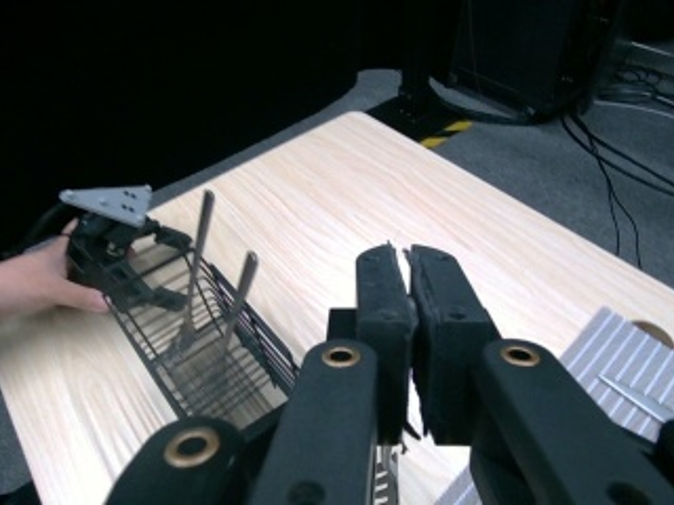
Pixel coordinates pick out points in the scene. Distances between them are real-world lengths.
range the spot at (156, 142) to the spot at (333, 43) - 0.651m.
range the spot at (601, 34) to the spot at (104, 409) - 1.868m.
range the spot at (266, 377) to the spot at (493, 245) - 0.307m.
